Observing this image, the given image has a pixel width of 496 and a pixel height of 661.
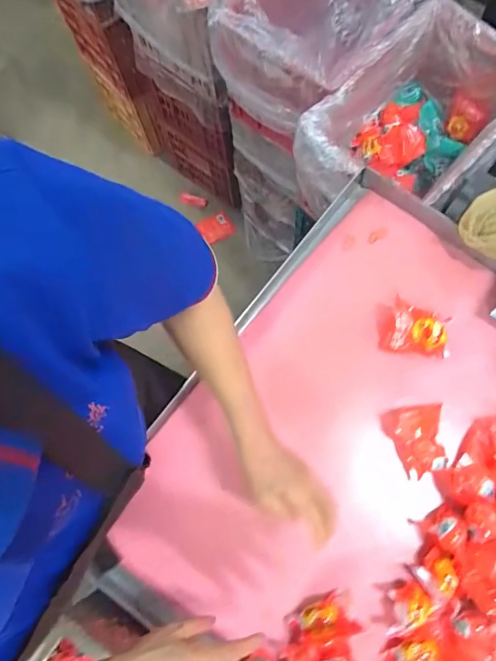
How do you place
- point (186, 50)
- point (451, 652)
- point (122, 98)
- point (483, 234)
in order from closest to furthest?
point (451, 652) → point (483, 234) → point (186, 50) → point (122, 98)

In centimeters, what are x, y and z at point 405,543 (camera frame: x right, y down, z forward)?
(24.8, 33.8, 59.8)

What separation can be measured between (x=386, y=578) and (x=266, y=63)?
1006mm

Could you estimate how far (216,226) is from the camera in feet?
5.655

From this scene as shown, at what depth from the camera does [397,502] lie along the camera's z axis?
0.630 m

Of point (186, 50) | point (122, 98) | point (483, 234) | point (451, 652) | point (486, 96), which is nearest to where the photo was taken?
point (451, 652)

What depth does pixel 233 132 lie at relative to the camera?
127.9cm

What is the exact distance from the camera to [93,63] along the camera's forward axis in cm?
159.4

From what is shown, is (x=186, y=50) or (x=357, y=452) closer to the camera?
(x=357, y=452)

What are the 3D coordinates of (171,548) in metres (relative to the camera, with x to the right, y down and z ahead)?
(-0.113, 0.330, 0.603)

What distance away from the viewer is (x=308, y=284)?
0.743m

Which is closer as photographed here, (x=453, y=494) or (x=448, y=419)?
(x=453, y=494)

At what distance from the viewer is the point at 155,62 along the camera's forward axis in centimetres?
129.1

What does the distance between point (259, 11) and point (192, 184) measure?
863 mm

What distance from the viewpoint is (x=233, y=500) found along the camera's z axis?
63.5cm

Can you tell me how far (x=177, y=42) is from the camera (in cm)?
112.7

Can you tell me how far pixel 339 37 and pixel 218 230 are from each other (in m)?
0.744

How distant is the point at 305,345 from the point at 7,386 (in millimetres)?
544

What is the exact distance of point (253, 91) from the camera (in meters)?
1.022

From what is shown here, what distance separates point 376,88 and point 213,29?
37.9 cm

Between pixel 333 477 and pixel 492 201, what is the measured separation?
1.701 feet

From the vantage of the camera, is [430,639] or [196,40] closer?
[430,639]

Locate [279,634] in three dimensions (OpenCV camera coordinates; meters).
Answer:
(0.046, 0.454, 0.568)
